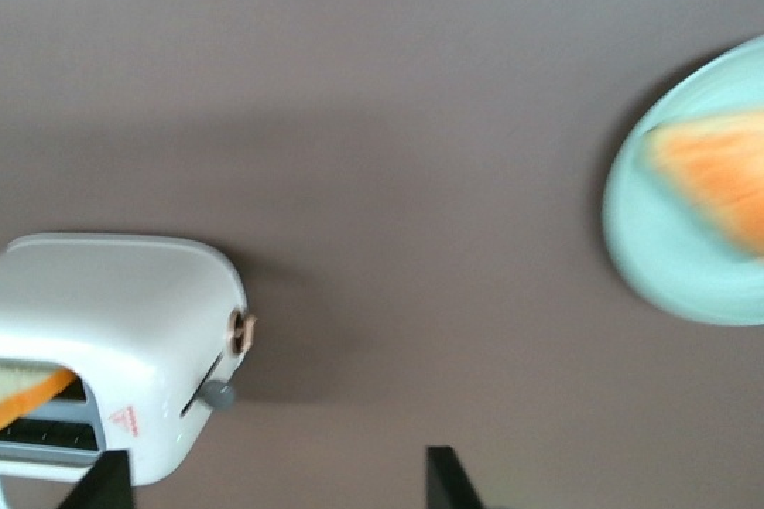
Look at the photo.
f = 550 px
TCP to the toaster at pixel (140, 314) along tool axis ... 0.203 m
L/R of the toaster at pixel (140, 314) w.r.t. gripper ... left
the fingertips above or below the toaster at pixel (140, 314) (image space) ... below
